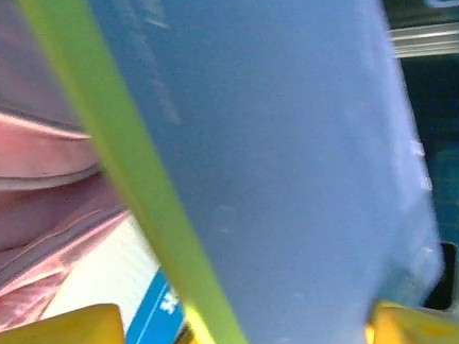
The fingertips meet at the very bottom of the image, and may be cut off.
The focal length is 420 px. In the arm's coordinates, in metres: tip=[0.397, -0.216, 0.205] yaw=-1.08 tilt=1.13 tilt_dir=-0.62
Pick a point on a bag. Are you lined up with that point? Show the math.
Bag: at (10, 199)
Spot straight below the gripper: (225, 323)
Gap right in the picture ≈ 0.037 m, after correcting for the viewing angle (in raw pixels, the point is left of the landing spot)
Gap up in the picture ≈ 0.018 m
Picture right, in the arm's axes = (cos(yaw), sin(yaw)) = (cos(-1.08), sin(-1.08)) = (0.471, -0.882)
Picture up, in the arm's axes = (-sin(yaw), cos(yaw)) = (0.882, 0.471)
Move = gap right * picture right + gap up * picture up = 0.037 * (0.471, -0.882) + 0.018 * (0.882, 0.471) = (0.033, -0.024) m
Target = tip + move = (0.397, -0.216) + (0.033, -0.024) = (0.430, -0.240) m
Distance to move = sqrt(0.033^2 + (-0.024)^2) = 0.041 m
Lined up (within 0.02 m)? 0.041 >= 0.02, so no
